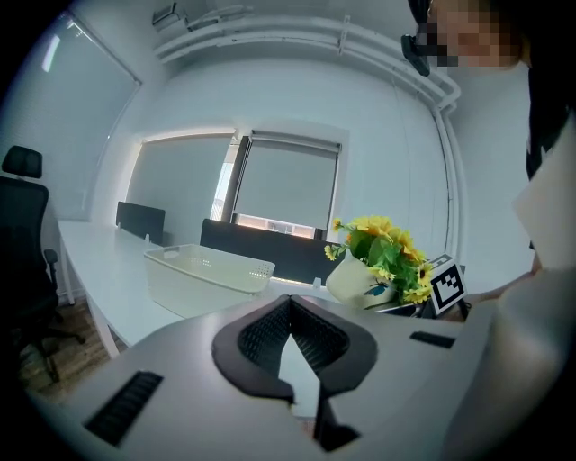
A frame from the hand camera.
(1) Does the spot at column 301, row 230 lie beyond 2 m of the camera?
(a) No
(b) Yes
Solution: (a)
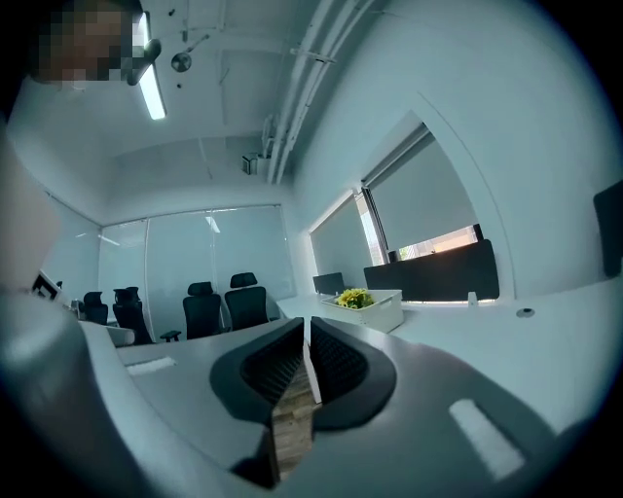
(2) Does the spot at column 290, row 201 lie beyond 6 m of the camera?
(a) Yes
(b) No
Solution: (b)
